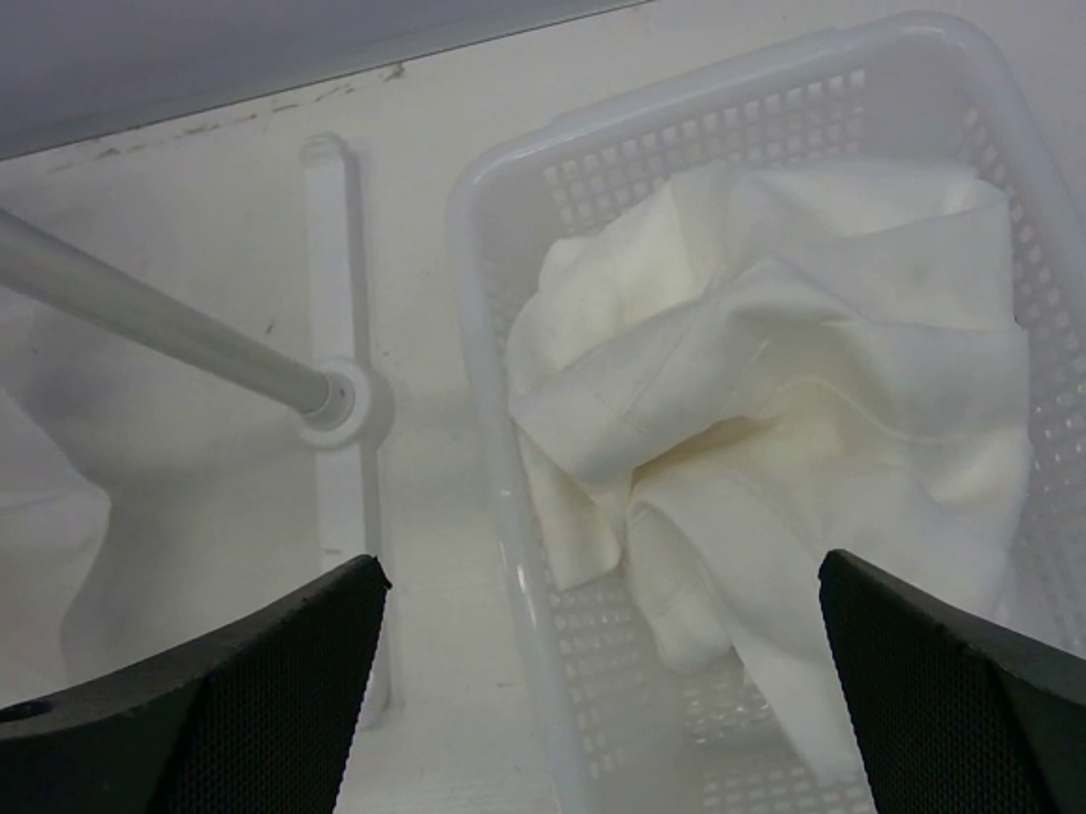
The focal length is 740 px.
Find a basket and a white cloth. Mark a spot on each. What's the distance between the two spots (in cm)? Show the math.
Basket: at (688, 798), depth ≈ 33.8 cm
White cloth: at (767, 375), depth ≈ 30.1 cm
Gap in the image plane ≈ 19.1 cm
Depth gap = 33.8 - 30.1 = 3.7 cm
Straight-line distance = √(gap in the image plane² + depth gap²) = √(19.1² + 3.7²) = 19.5 cm
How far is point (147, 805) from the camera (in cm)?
7.3
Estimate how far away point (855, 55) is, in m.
0.341
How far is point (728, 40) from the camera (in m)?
0.468
